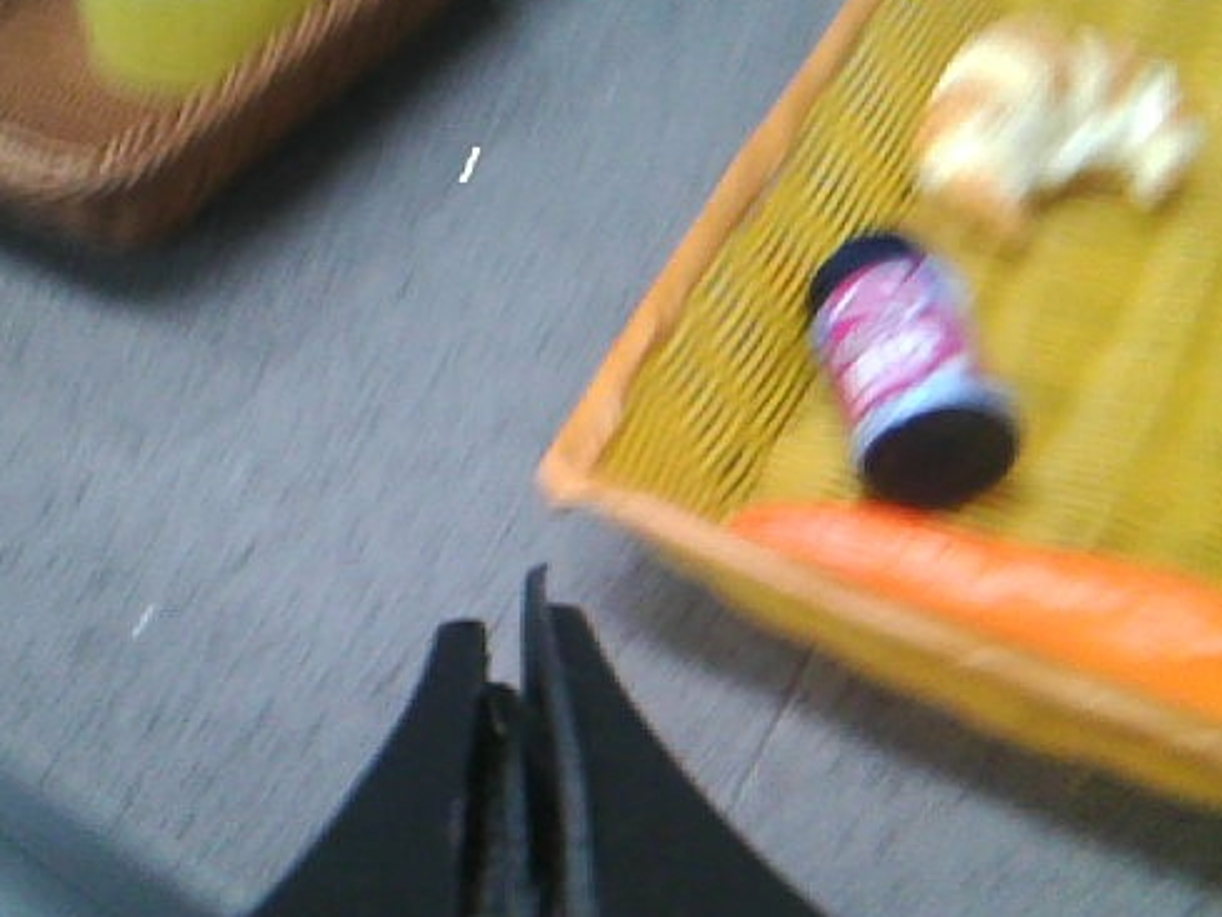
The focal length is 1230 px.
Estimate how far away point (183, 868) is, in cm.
31.7
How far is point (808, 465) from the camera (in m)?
0.39
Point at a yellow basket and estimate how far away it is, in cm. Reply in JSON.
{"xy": [1140, 333], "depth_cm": 42.9}
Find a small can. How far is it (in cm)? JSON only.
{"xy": [930, 421], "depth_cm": 34.9}
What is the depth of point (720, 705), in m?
0.34
